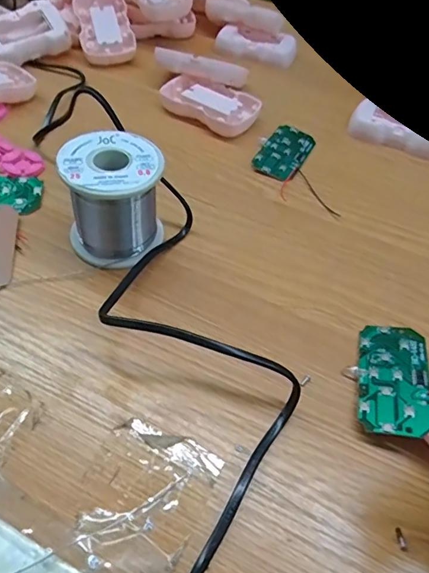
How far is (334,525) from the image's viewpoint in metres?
0.222

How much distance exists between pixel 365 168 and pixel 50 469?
0.331 metres

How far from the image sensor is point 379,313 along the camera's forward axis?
30.4cm

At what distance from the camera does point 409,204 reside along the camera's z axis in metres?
0.375

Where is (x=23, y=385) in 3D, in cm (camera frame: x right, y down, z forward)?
(-10.2, 5.3, 25.2)

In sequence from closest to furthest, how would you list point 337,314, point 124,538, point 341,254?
point 124,538 < point 337,314 < point 341,254

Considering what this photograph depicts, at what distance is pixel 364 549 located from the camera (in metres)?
0.216

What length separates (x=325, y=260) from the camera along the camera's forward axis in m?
0.332

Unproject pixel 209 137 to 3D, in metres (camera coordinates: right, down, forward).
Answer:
(-0.005, -0.133, 0.422)

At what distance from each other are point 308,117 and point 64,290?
295 millimetres

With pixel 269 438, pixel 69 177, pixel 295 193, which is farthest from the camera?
pixel 295 193

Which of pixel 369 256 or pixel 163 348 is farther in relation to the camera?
pixel 369 256

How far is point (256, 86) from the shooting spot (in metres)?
0.479

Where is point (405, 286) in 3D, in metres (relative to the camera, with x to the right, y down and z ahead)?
(0.129, 0.000, 0.321)

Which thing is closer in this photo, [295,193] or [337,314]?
[337,314]

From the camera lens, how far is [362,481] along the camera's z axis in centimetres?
23.6

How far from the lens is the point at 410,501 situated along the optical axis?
23.2 cm

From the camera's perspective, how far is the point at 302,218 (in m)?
0.359

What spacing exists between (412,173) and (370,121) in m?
0.063

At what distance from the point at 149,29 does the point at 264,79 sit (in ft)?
0.477

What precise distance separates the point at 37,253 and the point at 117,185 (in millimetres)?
85

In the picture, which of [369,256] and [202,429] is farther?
[369,256]

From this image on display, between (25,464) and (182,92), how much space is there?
0.346 meters
